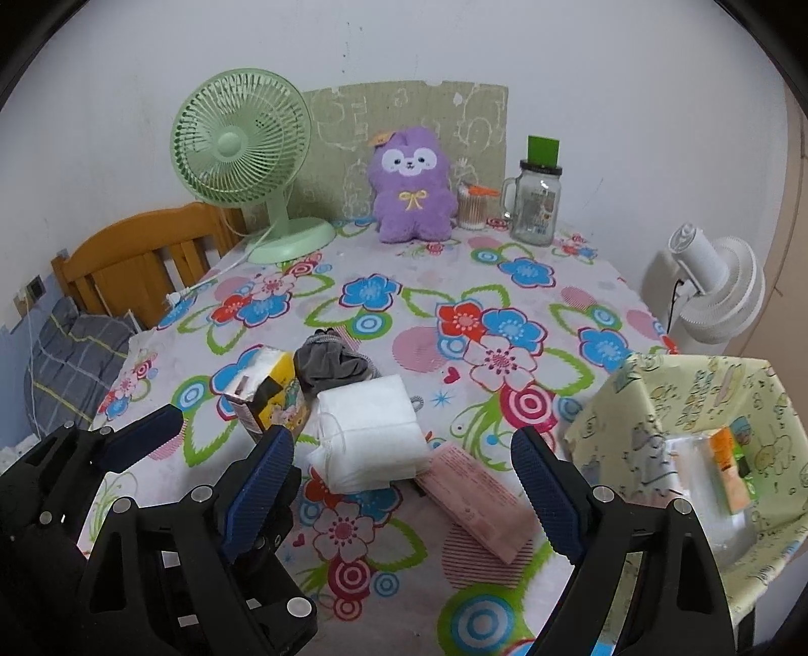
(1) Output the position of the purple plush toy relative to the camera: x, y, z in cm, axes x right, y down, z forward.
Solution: (1.7, -25.7, 44.7)
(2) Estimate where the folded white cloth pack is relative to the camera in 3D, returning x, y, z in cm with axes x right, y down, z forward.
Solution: (-2.0, 5.7, 19.7)
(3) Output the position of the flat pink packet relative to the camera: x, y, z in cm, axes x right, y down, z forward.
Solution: (4.5, 9.8, 17.9)
